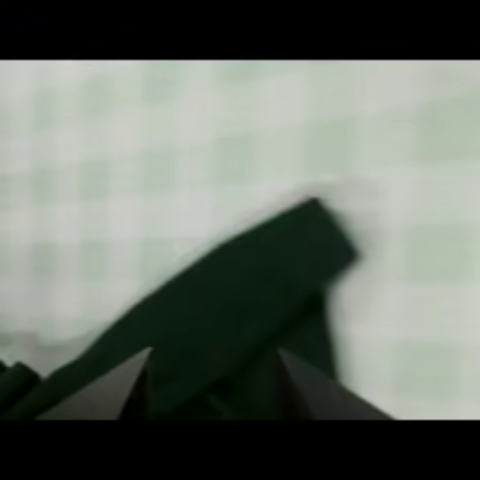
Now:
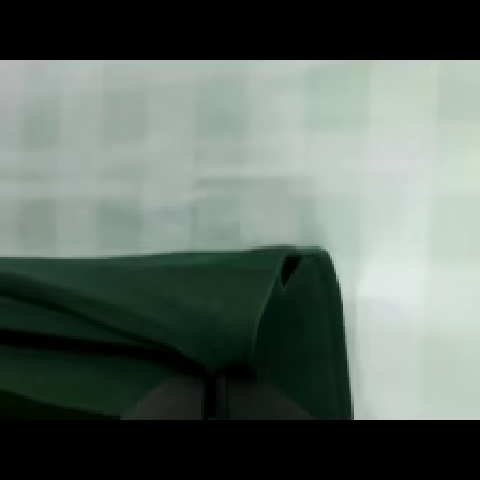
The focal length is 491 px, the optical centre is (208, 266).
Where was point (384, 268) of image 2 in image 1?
out of view
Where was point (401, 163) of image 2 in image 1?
out of view
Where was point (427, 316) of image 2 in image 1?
out of view
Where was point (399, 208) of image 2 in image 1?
out of view
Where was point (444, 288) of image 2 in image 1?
out of view
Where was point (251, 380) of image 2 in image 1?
on the gripper
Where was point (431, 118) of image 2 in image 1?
out of view
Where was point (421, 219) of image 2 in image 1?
out of view
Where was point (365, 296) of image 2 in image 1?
out of view
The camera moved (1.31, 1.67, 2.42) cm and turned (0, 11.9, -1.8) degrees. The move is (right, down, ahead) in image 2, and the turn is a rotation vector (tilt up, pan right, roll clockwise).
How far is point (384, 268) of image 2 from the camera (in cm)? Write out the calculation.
Match in image 1: out of view, so can't triangulate
Depth by eye ≈ 29.3 cm
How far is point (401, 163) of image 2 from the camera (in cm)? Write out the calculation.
Match in image 1: out of view, so can't triangulate
Depth by eye ≈ 28.7 cm
